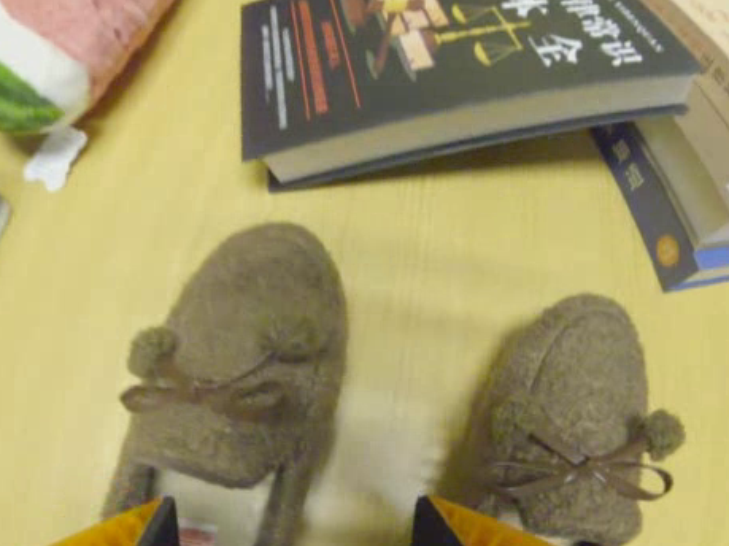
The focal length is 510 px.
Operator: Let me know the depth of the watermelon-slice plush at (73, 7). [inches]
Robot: 9.1 inches, roughly.
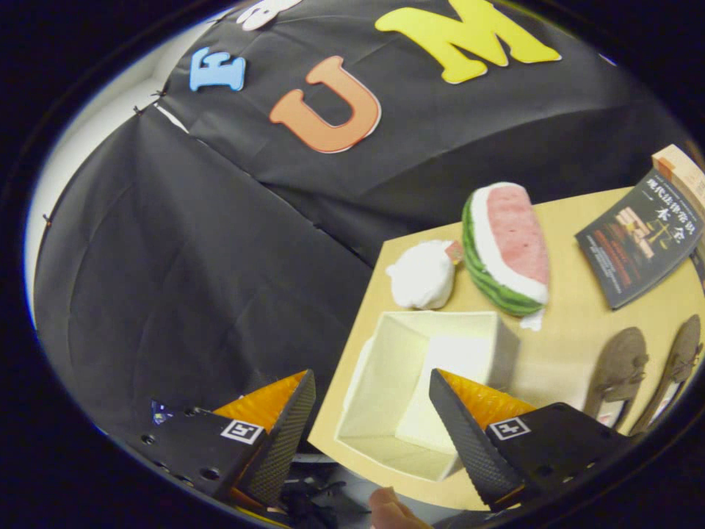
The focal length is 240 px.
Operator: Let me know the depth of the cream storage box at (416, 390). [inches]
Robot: 14.7 inches, roughly.
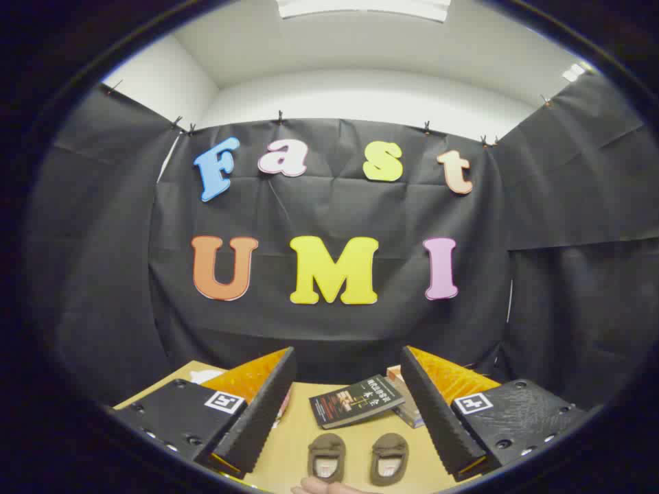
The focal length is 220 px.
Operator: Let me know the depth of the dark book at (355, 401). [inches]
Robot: 19.0 inches, roughly.
